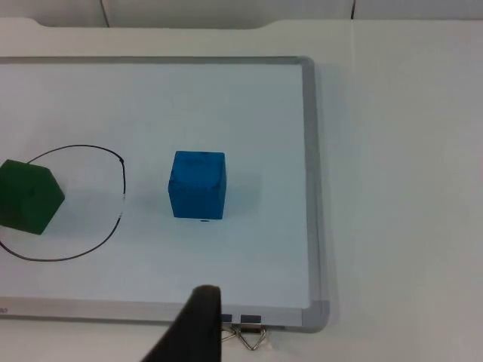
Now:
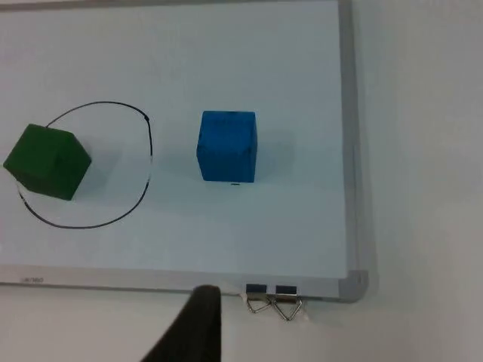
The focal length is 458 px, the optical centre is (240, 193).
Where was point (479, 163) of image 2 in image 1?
[429, 205]
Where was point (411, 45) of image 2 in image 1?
[366, 105]
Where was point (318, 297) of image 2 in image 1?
[282, 327]
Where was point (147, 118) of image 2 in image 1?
[122, 160]
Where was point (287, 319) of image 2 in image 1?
[252, 349]
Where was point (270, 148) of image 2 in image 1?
[238, 189]
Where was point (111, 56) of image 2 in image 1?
[90, 106]
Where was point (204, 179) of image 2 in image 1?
[175, 215]
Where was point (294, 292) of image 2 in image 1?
[259, 321]
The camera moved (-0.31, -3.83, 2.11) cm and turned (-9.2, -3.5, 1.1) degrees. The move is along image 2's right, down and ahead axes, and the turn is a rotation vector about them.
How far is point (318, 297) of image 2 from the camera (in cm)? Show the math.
In image 1: (282, 327)
Lens distortion: small
Without the rotation = (282, 327) rotated by (9.2, 3.5, -1.1) degrees = (310, 250)
Shift in y = 250 - 297 = -47 px
Pixels from centre = 250 - 193 = 57 px
Depth = (focal length * move down - pixels from centre * move ahead) / shift = (458 * (-3.83) - 57 * 2.11) / (-47) = (-1754.14 - 120.27) / (-47) = -1874.41 / (-47) = 39.9 cm
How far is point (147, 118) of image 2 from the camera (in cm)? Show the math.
In image 1: (122, 160)
Lens distortion: small
Without the rotation = (122, 160) rotated by (9.2, 3.5, -1.1) degrees = (148, 88)
Shift in y = 88 - 118 = -30 px
Pixels from centre = 88 - 193 = -105 px
Depth = (focal length * move down - pixels from centre * move ahead) / shift = (458 * (-3.83) - (-105) * 2.11) / (-30) = (-1754.14 - (-221.55)) / (-30) = -1532.59 / (-30) = 51.1 cm
